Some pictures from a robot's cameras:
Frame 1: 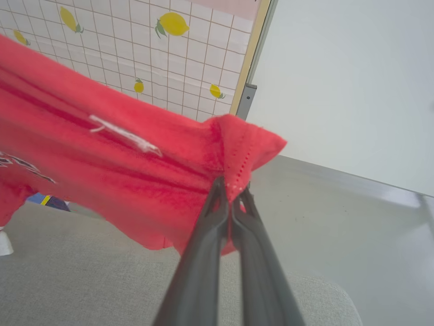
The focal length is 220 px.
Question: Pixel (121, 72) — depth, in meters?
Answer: 0.658 metres.

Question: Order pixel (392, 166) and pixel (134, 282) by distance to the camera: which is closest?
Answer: Pixel (134, 282).

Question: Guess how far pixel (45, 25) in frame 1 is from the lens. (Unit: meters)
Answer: 0.580 metres.

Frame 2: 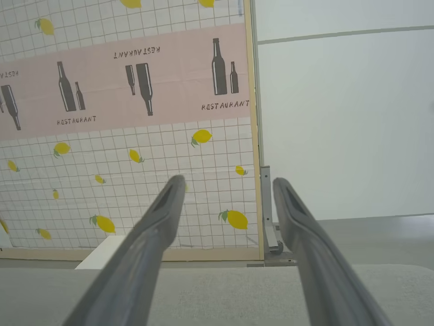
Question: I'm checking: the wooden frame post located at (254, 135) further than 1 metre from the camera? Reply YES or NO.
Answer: NO.

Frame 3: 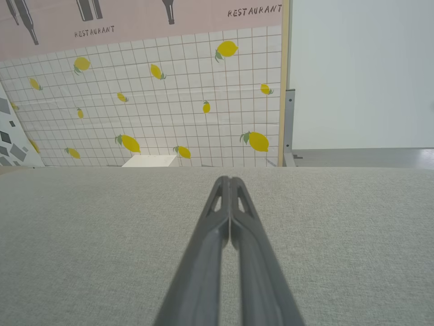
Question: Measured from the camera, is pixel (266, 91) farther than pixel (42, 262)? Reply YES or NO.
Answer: YES.

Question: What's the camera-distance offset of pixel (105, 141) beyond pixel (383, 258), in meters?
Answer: 0.853 metres.

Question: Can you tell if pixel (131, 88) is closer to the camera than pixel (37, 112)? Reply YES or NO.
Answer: YES.

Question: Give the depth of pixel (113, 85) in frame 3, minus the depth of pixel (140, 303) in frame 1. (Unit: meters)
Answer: 0.597 metres.

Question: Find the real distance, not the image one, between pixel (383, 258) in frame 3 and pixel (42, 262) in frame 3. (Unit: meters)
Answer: 0.403 metres.

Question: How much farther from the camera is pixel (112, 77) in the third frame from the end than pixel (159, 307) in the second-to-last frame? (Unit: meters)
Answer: 0.313 metres.

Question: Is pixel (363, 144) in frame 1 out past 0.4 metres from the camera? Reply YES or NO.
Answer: YES.

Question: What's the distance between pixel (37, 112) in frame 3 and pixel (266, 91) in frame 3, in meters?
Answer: 1.081 metres.

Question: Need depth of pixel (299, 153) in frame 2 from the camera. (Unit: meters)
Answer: 1.008 metres.

